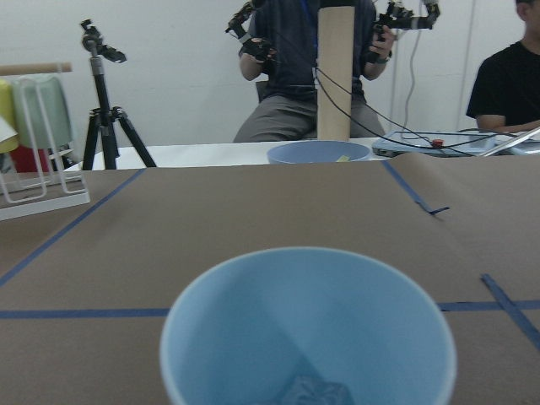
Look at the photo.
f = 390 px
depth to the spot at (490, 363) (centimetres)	31.1
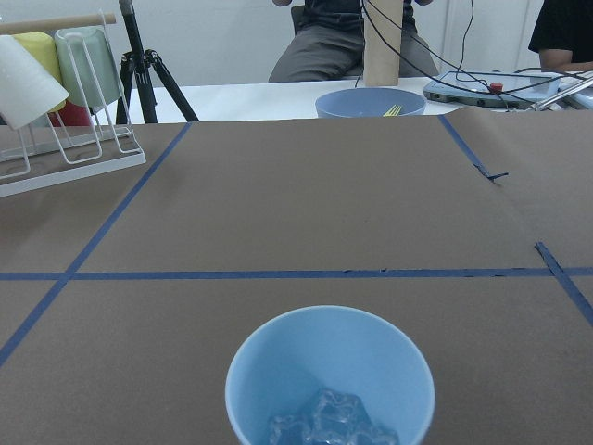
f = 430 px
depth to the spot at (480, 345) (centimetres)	28.0
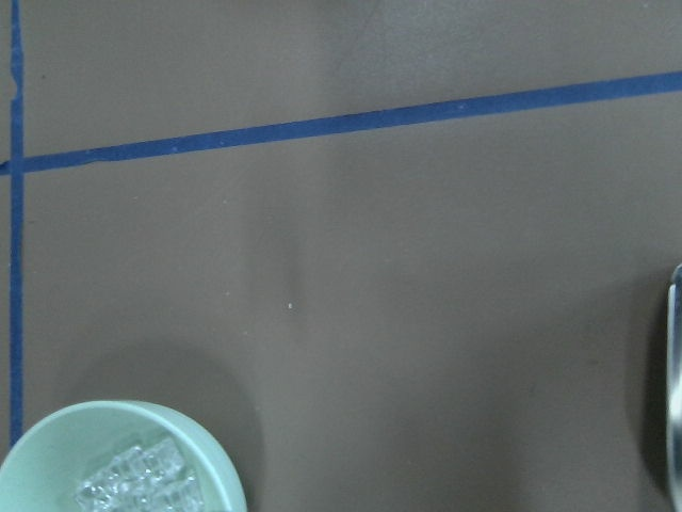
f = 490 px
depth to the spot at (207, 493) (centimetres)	27.4
